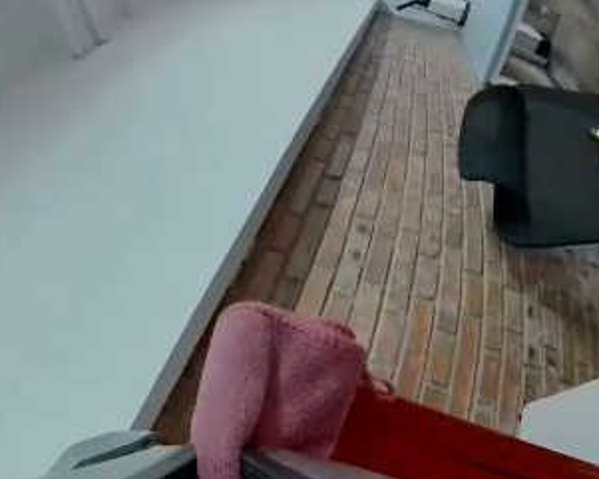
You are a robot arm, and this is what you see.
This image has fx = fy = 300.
Report the depth value at point (201,50).
Answer:
121.5 cm
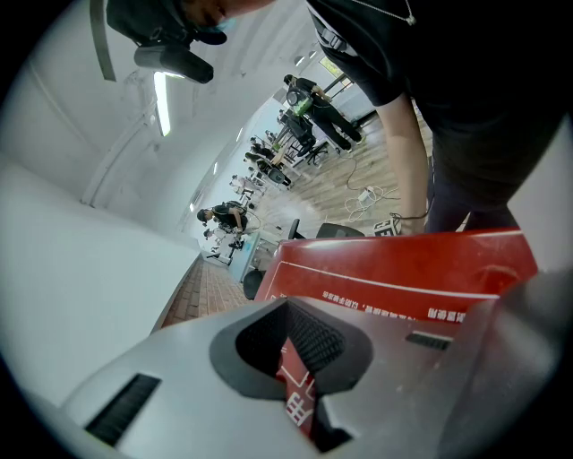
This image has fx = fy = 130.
Report the depth value at point (197,160).
Answer:
258.3 cm
